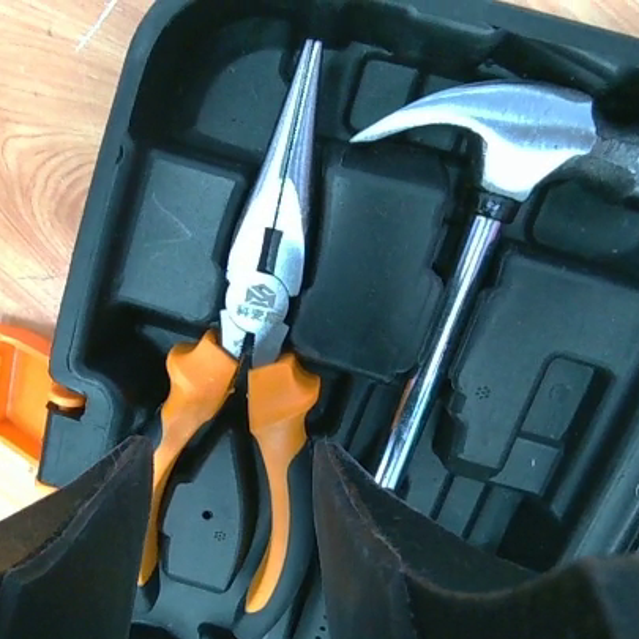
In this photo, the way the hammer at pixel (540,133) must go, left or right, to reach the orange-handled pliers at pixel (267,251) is left.
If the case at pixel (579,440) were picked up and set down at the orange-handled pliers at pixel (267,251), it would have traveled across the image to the left.
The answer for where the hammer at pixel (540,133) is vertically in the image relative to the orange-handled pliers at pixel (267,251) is up.
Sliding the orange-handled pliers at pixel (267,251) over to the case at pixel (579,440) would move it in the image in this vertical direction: down.
